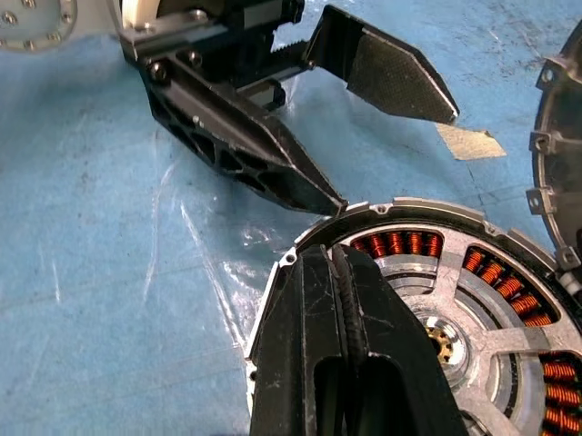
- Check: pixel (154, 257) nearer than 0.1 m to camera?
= no
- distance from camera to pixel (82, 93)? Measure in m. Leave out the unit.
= 0.199
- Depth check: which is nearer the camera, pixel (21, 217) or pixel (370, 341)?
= pixel (370, 341)
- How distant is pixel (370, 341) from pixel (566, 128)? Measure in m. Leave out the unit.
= 0.086
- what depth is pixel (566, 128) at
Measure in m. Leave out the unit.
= 0.098
